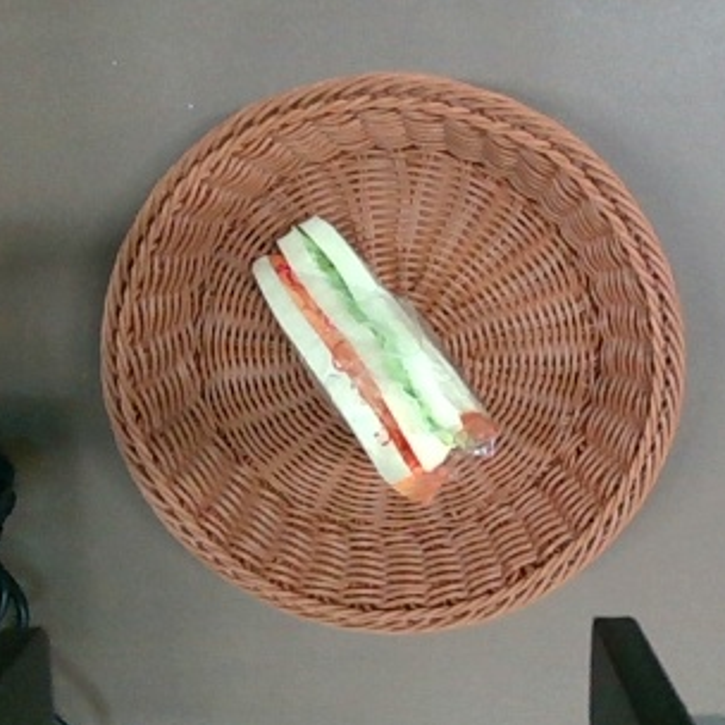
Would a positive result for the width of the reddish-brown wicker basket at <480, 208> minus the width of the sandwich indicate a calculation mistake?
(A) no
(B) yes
A
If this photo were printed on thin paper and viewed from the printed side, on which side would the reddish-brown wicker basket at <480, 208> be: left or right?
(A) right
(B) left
A
